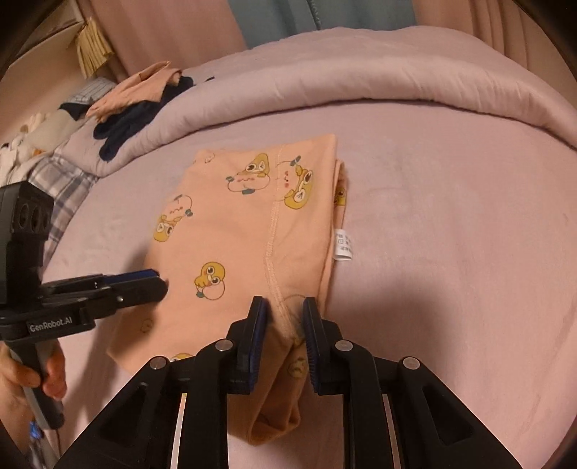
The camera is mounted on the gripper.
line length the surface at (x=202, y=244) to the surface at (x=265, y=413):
129 millimeters
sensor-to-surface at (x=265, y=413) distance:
91 millimeters
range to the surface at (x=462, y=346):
85 millimeters
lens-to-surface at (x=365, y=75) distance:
219 millimeters
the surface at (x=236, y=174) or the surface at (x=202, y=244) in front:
The surface at (x=202, y=244)
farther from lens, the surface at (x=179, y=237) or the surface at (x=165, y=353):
The surface at (x=179, y=237)
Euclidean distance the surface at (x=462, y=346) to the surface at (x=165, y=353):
191 millimeters
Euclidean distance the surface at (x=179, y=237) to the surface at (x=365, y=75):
299 millimeters
